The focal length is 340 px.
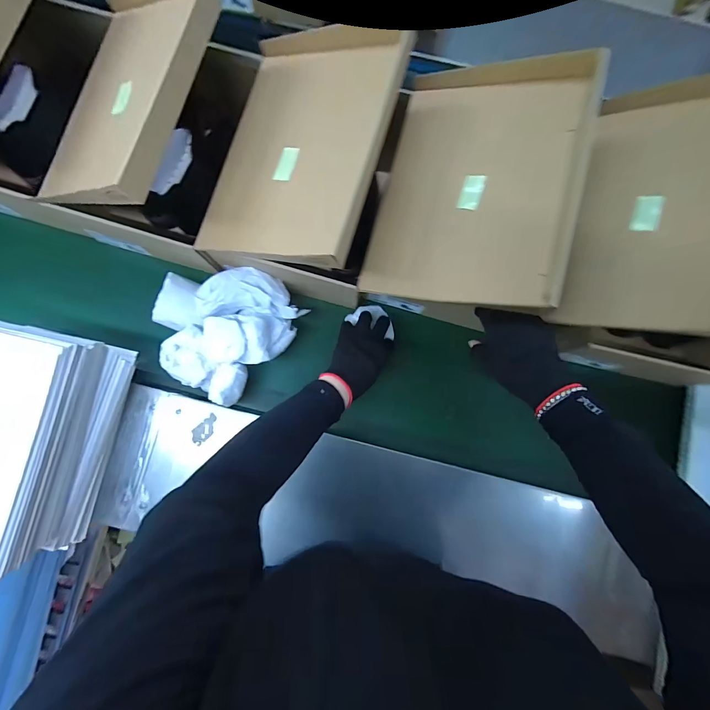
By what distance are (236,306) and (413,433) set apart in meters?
0.404

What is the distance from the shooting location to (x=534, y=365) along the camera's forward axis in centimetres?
40.8

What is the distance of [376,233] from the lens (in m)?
0.521

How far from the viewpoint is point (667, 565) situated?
29.0cm

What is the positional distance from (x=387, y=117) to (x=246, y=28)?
537 millimetres

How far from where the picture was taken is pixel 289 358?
0.643 meters

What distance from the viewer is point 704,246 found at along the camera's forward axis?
1.443 feet

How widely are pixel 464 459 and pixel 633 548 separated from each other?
0.318m

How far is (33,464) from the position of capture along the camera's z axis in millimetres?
436

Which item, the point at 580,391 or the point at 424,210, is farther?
the point at 424,210

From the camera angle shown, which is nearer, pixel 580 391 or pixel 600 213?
pixel 580 391

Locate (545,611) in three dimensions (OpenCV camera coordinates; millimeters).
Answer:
(152, 205, 273)

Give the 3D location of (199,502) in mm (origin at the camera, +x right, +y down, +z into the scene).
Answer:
(-138, 130, 302)

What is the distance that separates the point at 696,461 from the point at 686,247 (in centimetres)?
47.5

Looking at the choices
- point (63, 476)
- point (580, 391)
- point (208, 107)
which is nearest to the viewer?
point (580, 391)

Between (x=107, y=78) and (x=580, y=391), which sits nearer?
(x=580, y=391)

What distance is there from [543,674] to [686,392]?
0.579 m

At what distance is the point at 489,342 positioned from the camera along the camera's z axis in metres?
0.450

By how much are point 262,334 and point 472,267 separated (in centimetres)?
32.4

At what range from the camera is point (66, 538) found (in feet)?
1.714

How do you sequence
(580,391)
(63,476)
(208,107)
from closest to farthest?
(580,391)
(63,476)
(208,107)

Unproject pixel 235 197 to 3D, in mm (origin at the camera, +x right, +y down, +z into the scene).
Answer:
(-181, -237, 514)

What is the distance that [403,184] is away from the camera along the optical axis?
19.89 inches
